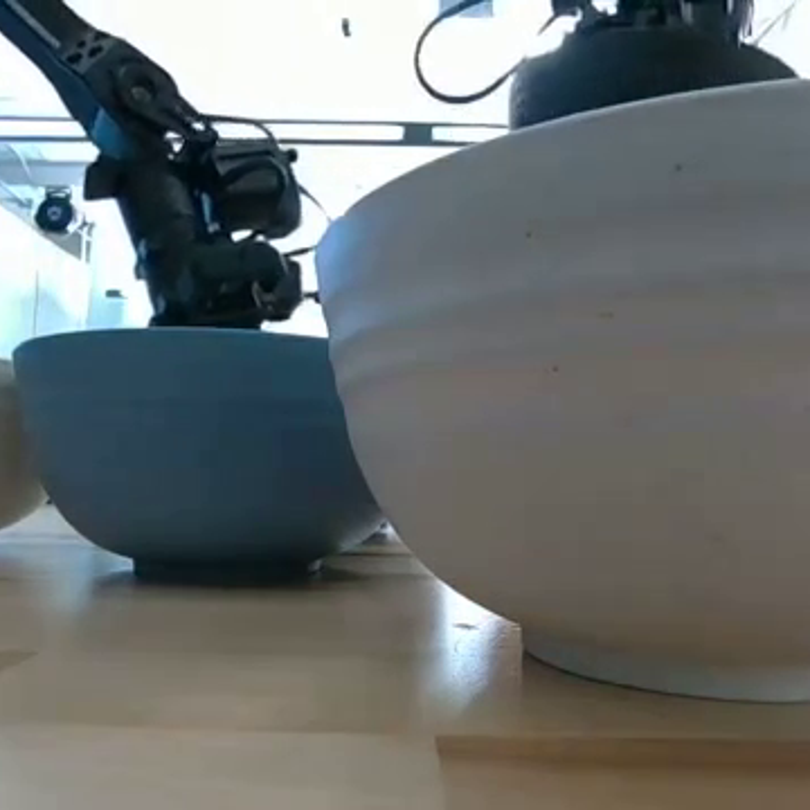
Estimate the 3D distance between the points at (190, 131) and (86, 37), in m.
0.092
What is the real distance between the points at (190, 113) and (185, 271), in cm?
14.8
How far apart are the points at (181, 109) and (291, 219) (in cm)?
11.4
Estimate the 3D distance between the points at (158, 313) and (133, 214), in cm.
7.3
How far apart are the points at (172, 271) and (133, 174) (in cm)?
7.9
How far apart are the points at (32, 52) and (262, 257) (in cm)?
23.5
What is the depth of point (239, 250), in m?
0.449
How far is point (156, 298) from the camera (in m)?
0.504
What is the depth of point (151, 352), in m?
0.558
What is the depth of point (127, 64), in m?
0.508
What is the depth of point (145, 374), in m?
0.556
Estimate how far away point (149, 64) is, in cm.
51.7
